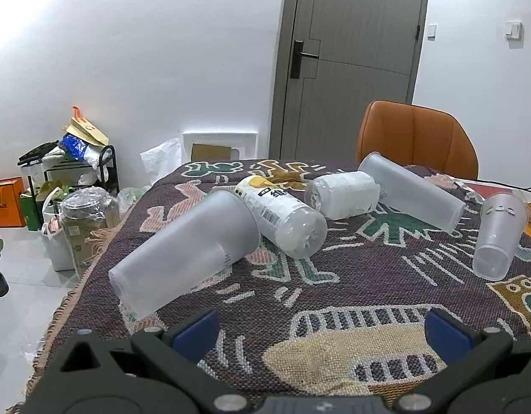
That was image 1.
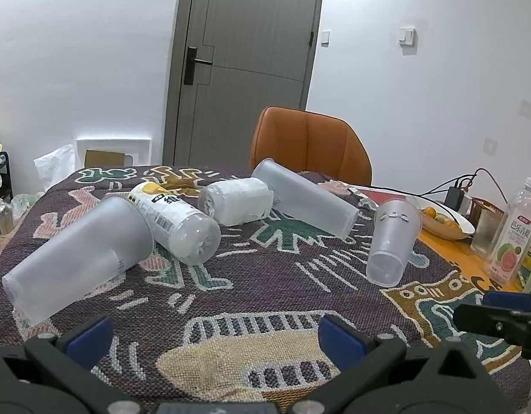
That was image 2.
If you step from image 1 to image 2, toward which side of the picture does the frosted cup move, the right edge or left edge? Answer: Left edge.
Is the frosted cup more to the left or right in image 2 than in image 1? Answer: Left.
